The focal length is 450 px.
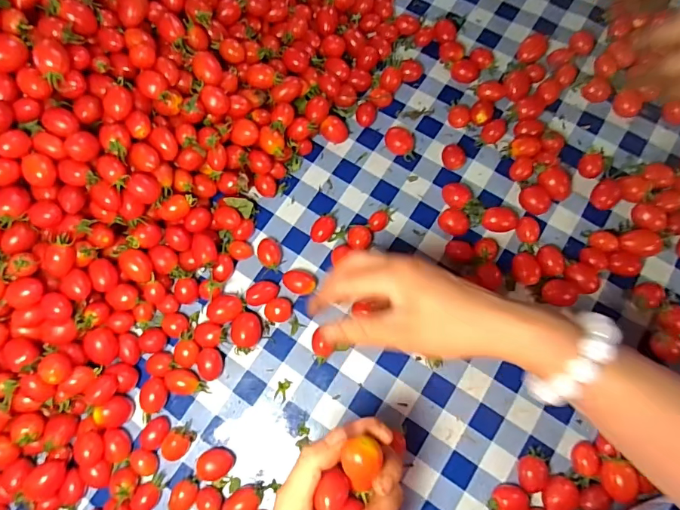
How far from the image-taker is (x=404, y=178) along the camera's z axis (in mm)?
498

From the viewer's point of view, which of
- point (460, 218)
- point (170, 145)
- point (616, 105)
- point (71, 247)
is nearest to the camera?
point (71, 247)

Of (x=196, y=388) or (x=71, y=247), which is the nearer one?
(x=71, y=247)

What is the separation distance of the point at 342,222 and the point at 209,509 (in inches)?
11.60

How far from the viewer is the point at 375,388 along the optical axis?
424mm

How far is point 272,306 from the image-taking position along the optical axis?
1.422 feet

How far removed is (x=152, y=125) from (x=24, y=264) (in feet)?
0.541

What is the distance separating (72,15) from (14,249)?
0.213 m

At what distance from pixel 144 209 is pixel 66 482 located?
0.251 meters

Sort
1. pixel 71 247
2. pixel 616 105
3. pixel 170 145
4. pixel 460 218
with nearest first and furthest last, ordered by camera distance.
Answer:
pixel 71 247
pixel 170 145
pixel 460 218
pixel 616 105

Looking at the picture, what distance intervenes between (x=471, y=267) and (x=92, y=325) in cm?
36.8

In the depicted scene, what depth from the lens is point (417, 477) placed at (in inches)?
15.85

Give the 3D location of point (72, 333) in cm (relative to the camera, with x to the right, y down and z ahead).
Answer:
(-24.0, 7.1, 38.1)

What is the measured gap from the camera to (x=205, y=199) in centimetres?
46.1

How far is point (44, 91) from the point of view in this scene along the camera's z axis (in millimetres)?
361

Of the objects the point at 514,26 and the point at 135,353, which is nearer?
the point at 135,353

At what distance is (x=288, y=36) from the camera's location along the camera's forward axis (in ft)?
1.648

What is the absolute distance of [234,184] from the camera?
461 millimetres

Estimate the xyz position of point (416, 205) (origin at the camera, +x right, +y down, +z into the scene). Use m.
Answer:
(0.080, -0.053, 0.487)

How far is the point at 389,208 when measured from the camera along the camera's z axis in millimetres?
482

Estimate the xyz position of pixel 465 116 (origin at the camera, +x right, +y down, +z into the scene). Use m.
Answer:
(0.136, -0.153, 0.505)

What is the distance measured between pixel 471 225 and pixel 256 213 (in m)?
0.229
